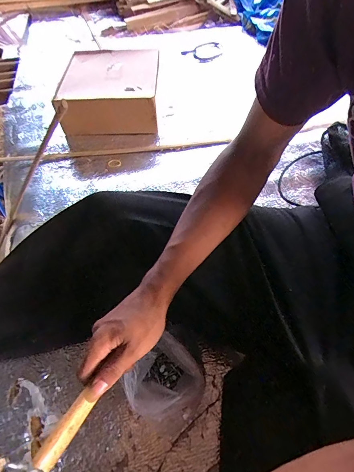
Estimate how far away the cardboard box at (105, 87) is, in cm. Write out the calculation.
Endpoints: (51, 100), (155, 100)
Physical span ≈ 28.6 cm
Apparent span = 155 − 51 = 104 px
Focal length ≈ 310 px
Distance = focal length × physical span / apparent span = 310 × 28.6 / 104 = 85.2 cm
